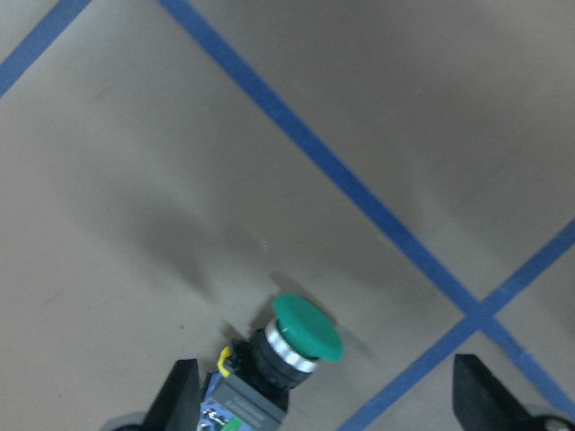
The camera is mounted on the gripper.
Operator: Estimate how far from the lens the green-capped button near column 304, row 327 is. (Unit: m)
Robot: I'd estimate 0.184 metres.
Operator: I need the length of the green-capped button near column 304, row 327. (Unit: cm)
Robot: It's 3.9 centimetres long.
